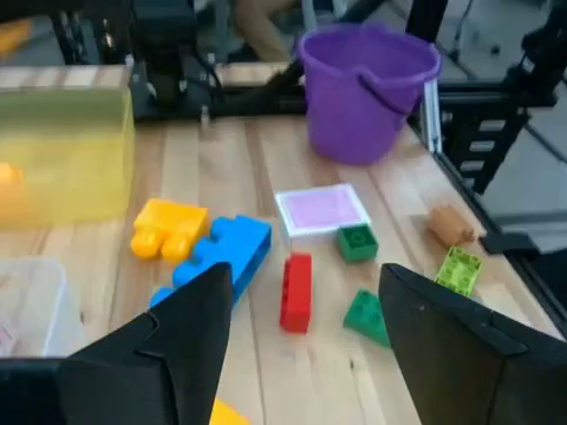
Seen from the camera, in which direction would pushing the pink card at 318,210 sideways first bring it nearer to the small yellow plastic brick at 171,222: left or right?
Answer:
Left
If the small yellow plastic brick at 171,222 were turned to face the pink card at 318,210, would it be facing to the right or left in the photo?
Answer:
Right
